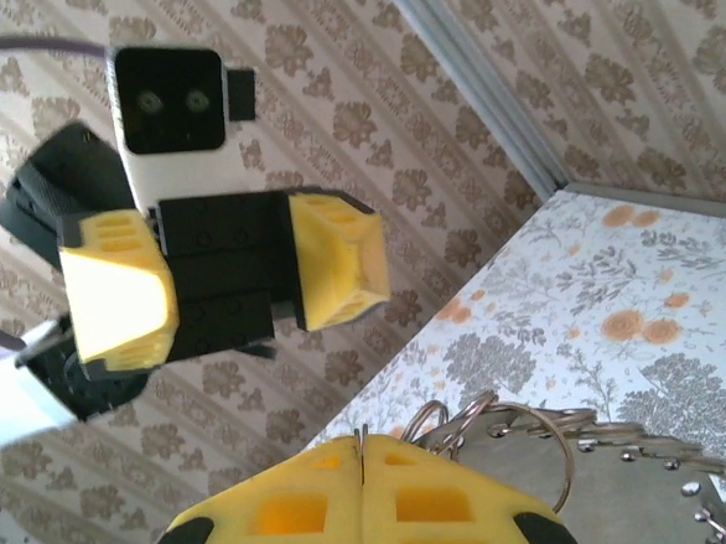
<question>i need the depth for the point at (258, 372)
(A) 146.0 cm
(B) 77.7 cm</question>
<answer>(B) 77.7 cm</answer>
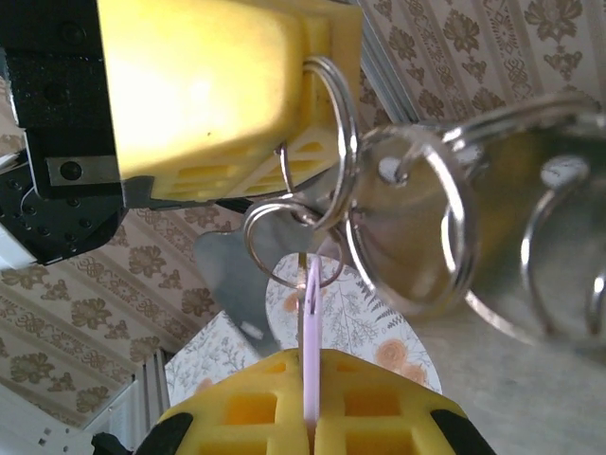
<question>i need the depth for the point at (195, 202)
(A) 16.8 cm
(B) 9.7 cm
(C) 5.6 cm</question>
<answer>(B) 9.7 cm</answer>
